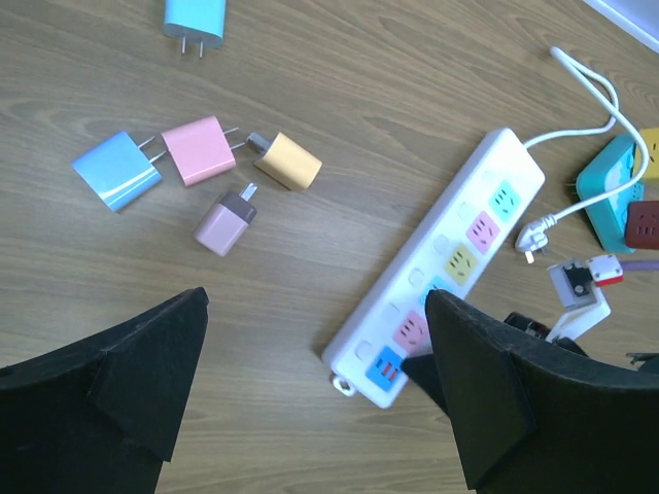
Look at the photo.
[request] Suppose someone nudged the light blue plug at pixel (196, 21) farther from the gripper. In the camera's view, would it shift right or left?
[reply] left
[request] Which way should the wrist camera pan, right or left, to bring the light blue plug to the middle of the image?
[reply] left
